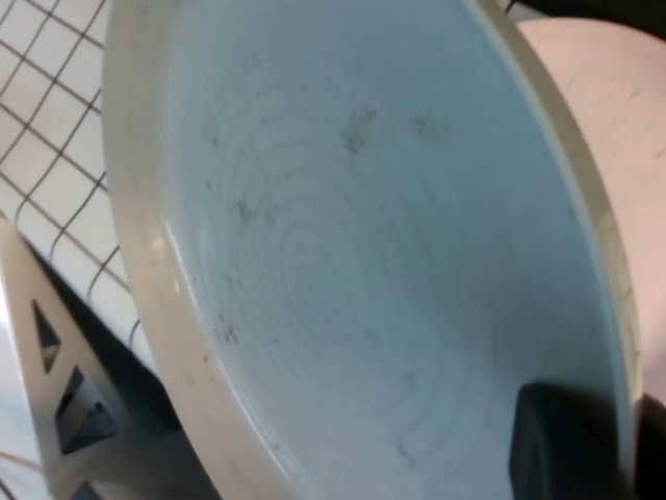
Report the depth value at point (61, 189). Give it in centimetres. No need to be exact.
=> 48 centimetres
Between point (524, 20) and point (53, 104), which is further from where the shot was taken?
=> point (53, 104)
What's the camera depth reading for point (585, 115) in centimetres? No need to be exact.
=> 31 centimetres
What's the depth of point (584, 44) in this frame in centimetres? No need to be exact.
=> 32 centimetres
